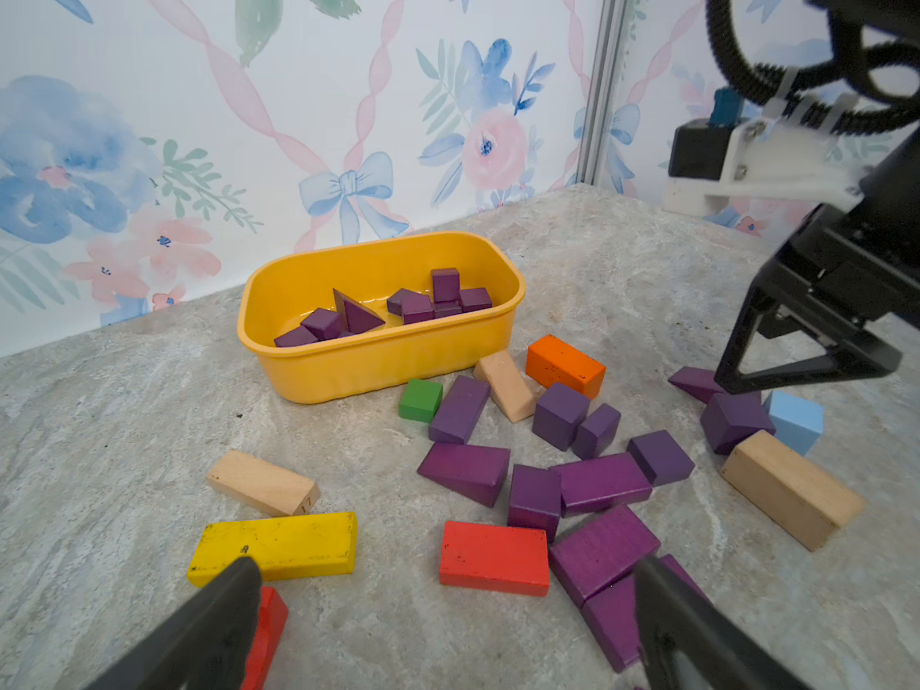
**Question:** Which image half, left or right, should the arm drop a lid in so it shares a side with the part of the yellow bin @ (315, 372)?
**Answer:** Left.

**Question:** On a slide of this picture viewed from its printed side, which way from the yellow bar is the red block @ (492, 556), right or left?
**Answer:** Right.

**Question:** Which side of the red block @ (492, 556) would I tap, right or left as seen in the image, to move it farther from the purple cube @ (664, 463)?
**Answer:** Right.

**Question:** Suppose the yellow bar is moved to where the purple cube @ (664, 463) now sits. Which way does it go in the image, right or left?
**Answer:** Right.

